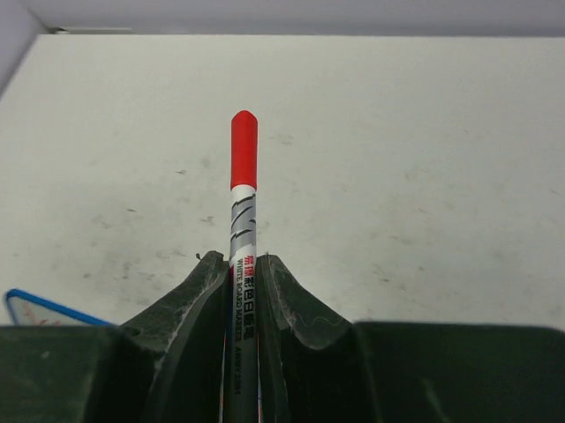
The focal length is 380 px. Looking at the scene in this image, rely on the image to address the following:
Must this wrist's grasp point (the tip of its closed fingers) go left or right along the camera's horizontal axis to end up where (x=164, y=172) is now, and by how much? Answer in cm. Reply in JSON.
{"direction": "left", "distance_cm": 16.0}

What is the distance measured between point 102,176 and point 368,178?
1.305 feet

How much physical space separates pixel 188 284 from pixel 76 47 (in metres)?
0.815

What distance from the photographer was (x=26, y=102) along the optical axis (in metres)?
0.684

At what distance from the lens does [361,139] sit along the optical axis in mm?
529

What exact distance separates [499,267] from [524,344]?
0.456 metres

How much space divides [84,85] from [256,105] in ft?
1.128

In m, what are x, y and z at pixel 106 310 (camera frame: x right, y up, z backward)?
(-0.231, -0.130, -0.483)

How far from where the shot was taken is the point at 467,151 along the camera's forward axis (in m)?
0.497

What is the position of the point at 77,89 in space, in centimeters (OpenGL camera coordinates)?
(-37.8, 22.6, -67.3)

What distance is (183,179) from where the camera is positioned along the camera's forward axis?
55.1 cm

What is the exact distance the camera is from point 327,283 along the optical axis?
0.455 meters

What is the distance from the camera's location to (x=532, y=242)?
0.439 meters

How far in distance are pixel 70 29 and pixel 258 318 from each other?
2.930ft

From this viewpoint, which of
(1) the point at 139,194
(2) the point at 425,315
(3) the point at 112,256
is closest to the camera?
(2) the point at 425,315

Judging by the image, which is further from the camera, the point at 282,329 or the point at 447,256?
the point at 447,256

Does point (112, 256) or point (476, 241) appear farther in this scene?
point (112, 256)

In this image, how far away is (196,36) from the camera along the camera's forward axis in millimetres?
673

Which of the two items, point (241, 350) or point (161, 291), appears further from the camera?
point (161, 291)

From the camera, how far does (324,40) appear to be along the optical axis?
61.7 cm

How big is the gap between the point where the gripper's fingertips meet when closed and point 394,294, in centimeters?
33.1

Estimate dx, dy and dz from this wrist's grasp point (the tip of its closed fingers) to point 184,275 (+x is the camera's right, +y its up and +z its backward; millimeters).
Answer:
(-111, -65, -339)

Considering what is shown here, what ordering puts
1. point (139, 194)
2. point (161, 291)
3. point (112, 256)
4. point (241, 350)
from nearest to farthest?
point (241, 350) < point (161, 291) < point (112, 256) < point (139, 194)

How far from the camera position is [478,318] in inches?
16.37

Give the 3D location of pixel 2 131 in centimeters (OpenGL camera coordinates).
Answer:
(-51.9, 14.8, -66.2)

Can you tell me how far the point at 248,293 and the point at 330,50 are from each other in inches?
22.14

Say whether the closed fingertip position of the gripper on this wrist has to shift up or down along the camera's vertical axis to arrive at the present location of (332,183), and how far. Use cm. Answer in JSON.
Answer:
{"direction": "up", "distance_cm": 5.4}
